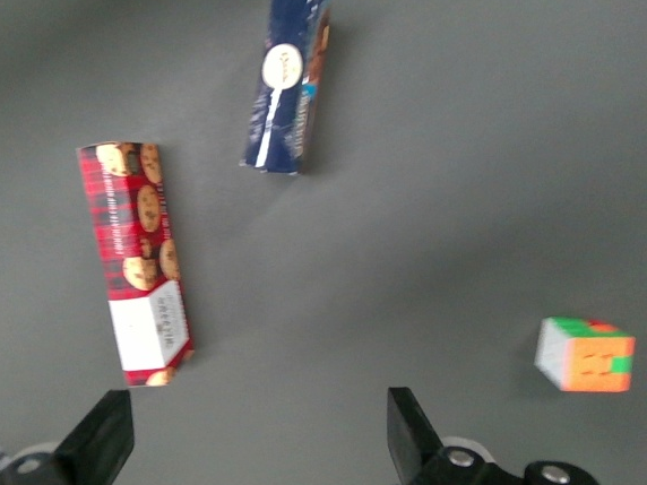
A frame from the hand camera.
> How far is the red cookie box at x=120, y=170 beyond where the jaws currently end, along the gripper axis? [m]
0.258 m ahead.
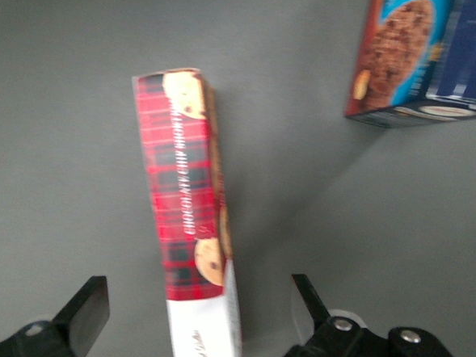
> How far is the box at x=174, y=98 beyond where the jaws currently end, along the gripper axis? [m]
0.041 m ahead.
